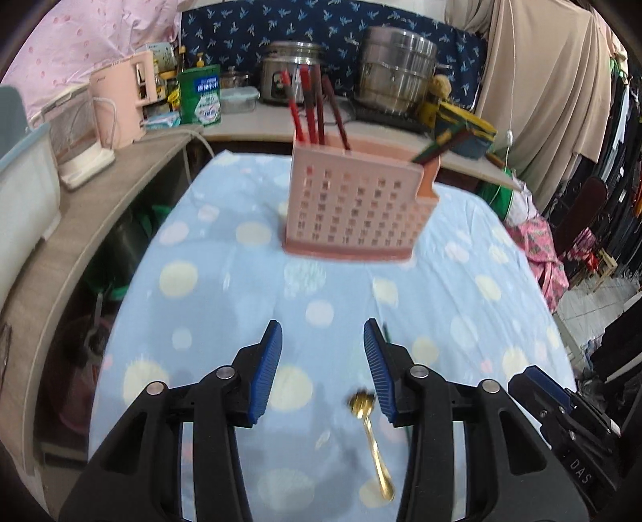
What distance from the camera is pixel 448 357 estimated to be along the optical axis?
24.5 centimetres

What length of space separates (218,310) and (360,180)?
20.4 cm

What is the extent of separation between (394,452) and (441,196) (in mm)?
504

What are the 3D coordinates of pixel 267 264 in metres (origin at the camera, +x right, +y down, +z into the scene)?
(-0.067, 0.004, 0.298)

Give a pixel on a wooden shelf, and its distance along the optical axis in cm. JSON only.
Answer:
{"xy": [120, 192], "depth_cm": 30.1}

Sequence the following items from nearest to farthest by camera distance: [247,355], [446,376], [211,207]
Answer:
1. [247,355]
2. [446,376]
3. [211,207]

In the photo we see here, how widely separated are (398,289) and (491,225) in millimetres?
355

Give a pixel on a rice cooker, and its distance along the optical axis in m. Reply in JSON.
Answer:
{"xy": [292, 68], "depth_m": 0.645}

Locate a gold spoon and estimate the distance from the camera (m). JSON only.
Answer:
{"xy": [370, 437], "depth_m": 0.183}

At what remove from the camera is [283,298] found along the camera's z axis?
0.889 feet

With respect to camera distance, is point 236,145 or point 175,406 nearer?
point 175,406

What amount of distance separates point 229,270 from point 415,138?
73.3 centimetres

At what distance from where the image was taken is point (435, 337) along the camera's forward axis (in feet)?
0.86

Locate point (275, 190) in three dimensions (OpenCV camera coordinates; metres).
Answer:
(-0.080, -0.120, 0.406)

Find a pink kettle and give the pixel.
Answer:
(120, 105)

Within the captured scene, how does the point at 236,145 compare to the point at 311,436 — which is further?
the point at 236,145

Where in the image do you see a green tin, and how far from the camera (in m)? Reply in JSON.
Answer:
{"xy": [200, 96], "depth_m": 0.496}

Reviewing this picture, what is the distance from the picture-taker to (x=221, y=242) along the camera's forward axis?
0.31 m

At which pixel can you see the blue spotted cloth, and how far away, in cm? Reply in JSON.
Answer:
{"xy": [461, 281], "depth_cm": 32.8}

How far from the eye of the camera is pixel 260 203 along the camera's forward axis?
0.38 m

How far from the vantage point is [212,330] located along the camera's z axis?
232 mm

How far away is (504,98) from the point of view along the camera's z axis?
0.73 meters

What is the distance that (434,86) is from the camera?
711mm
